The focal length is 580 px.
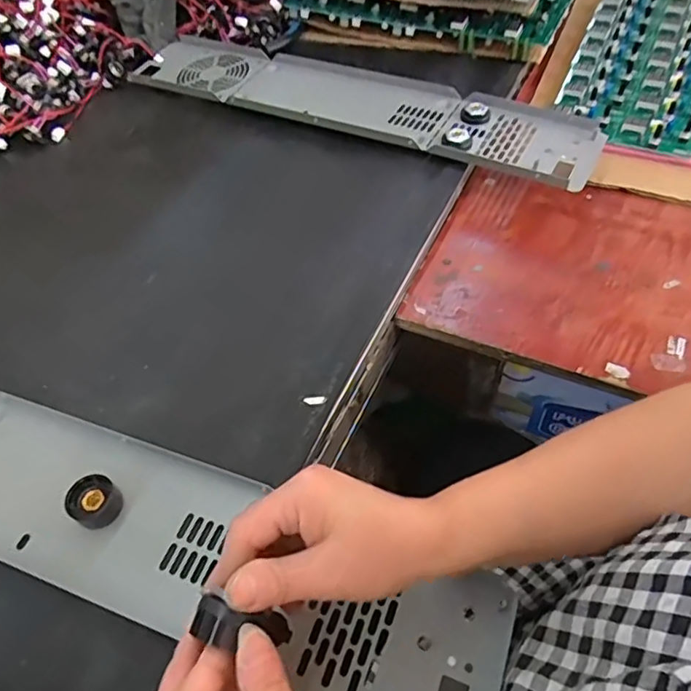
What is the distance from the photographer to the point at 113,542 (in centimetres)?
36.4

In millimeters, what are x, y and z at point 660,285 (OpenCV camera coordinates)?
(274, -52, 504)

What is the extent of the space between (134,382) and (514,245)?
1.168 ft

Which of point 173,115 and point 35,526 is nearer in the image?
point 35,526

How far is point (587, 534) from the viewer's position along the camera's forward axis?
296 mm

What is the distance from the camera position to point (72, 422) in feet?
1.359

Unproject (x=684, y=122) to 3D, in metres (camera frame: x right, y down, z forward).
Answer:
(0.354, -0.232, 0.608)

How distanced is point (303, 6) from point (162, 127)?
255mm

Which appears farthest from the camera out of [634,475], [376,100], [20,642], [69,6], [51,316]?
[69,6]

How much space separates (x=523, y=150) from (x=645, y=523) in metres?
0.397

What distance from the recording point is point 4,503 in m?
0.382

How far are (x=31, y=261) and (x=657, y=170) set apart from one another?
0.623m

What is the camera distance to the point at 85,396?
1.428 feet

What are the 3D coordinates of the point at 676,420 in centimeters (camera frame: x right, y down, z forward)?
(16.7, 3.8, 29.0)

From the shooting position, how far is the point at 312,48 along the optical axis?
0.752m

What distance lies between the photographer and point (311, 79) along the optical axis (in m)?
0.670

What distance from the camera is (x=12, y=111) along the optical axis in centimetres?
66.2

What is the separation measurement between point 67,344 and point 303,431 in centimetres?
22.5

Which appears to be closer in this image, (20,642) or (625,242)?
(20,642)

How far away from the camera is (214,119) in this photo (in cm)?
66.8

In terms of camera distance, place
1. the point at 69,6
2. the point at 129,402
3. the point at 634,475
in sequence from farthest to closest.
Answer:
1. the point at 69,6
2. the point at 129,402
3. the point at 634,475

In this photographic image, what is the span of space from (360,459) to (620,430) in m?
0.803

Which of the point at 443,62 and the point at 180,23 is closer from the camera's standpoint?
the point at 443,62
